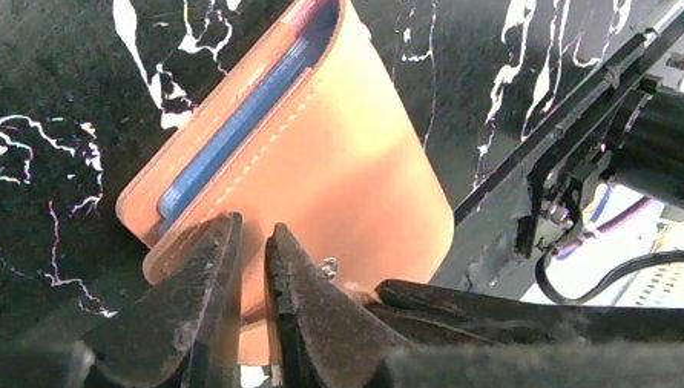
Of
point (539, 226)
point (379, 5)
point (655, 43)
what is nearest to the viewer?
point (379, 5)

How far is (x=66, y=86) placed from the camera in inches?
4.55

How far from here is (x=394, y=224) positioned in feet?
0.645

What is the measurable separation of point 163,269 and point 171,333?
2.40 inches

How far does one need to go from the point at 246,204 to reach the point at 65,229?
0.127ft

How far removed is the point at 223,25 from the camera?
0.139m

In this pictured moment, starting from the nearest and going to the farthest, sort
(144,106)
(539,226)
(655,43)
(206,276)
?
(206,276) < (144,106) < (539,226) < (655,43)

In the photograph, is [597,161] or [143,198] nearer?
[143,198]

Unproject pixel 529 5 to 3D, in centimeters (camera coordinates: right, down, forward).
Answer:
(7.0, -7.1, 25.4)

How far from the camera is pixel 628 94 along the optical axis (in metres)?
0.386

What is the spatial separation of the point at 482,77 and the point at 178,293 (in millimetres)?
179

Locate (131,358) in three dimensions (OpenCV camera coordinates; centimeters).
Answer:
(-2.3, 1.8, 7.2)

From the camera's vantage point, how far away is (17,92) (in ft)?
0.355

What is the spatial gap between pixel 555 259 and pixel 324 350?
384 mm

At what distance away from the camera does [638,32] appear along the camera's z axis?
14.99 inches

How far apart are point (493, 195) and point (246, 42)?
196 millimetres

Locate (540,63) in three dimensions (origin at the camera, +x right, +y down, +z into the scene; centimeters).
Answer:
(8.3, -5.5, 28.9)

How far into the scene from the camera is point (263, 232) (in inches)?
6.11

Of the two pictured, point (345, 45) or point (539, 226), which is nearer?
point (345, 45)

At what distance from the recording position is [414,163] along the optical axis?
194mm

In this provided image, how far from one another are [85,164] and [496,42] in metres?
0.167

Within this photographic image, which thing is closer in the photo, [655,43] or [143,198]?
[143,198]

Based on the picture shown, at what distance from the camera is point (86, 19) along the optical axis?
0.112m
